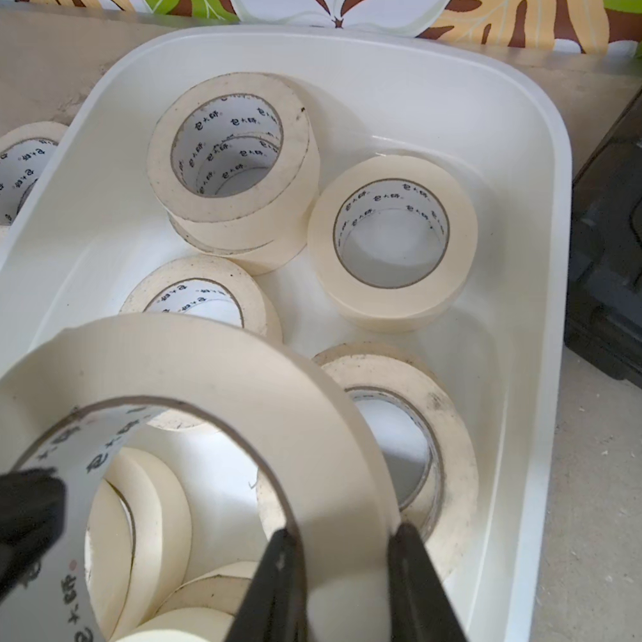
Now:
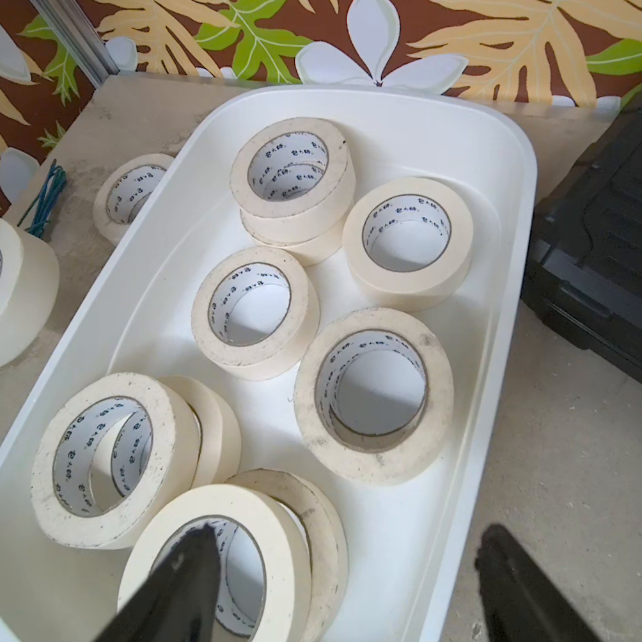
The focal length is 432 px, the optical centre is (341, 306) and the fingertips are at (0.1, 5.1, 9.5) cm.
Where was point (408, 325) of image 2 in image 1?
[409, 380]
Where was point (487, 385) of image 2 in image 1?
[531, 469]
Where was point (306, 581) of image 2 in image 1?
out of view
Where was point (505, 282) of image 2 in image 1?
[540, 315]
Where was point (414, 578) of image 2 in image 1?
out of view
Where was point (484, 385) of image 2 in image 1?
[521, 463]
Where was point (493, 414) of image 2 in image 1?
[543, 510]
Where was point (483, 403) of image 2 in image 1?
[526, 494]
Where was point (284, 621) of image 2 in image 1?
out of view
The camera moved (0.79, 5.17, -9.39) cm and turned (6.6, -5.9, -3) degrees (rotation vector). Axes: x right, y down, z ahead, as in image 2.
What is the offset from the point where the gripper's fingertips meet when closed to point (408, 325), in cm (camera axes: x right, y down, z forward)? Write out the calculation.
Match in image 1: (409, 380)
Lens distortion: small
Without the rotation = (409, 380) rotated by (-6.6, 5.9, 3) degrees = (453, 440)
Parallax in y = 440 − 325 = 115 px
Pixels from centre = 440 − 306 = 134 px
Depth = (focal length × move down − pixels from centre × move ahead) ÷ parallax = (432 × 5.17 − 134 × (-9.39)) ÷ 115 = (2233.44 − (-1258.26)) ÷ 115 = 3491.7 ÷ 115 = 30.4 cm
Right of the camera = (x − centre x) × depth ÷ focal length = (408 − 341) × 30.4 ÷ 432 = 4.7 cm
Down from the camera = (y − centre y) × depth ÷ focal length = (325 − 306) × 30.4 ÷ 432 = 1.3 cm
Offset = (right, down, depth) − fingertips = (4.7, 1.3, 30.4) − (0.1, 5.1, 9.5) = (4.6, -3.8, 20.9) cm
Between the fingers? no
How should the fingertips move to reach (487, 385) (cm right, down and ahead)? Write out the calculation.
Match in image 1: (531, 469)
Lens distortion: small
Without the rotation = (531, 469) rotated by (-6.6, 5.9, 3) degrees = (588, 552)
Parallax in y = 552 − 385 = 167 px
Pixels from centre = 552 − 306 = 246 px
Depth = (focal length × move down − pixels from centre × move ahead) ÷ parallax = (432 × 5.17 − 246 × (-9.39)) ÷ 167 = (2233.44 − (-2309.94)) ÷ 167 = 4543.38 ÷ 167 = 27.2 cm
Right of the camera ≈ 9.2 cm
Down from the camera ≈ 4.7 cm
Offset = (right, down, depth) − fingertips = (9.2, 4.7, 27.2) − (0.1, 5.1, 9.5) = (9.1, -0.4, 17.7) cm
Between the fingers? no
